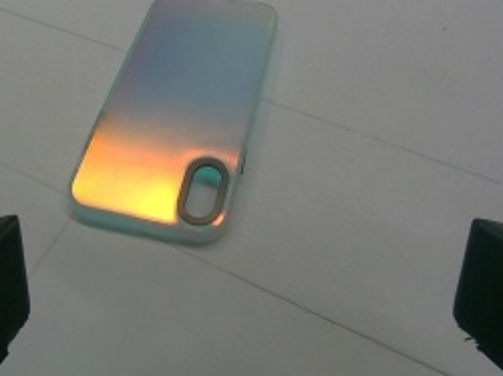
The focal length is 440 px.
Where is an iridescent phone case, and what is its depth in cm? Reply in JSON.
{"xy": [159, 169], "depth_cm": 20.9}
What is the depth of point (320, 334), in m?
0.172
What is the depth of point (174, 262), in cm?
19.0
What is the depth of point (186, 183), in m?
0.203
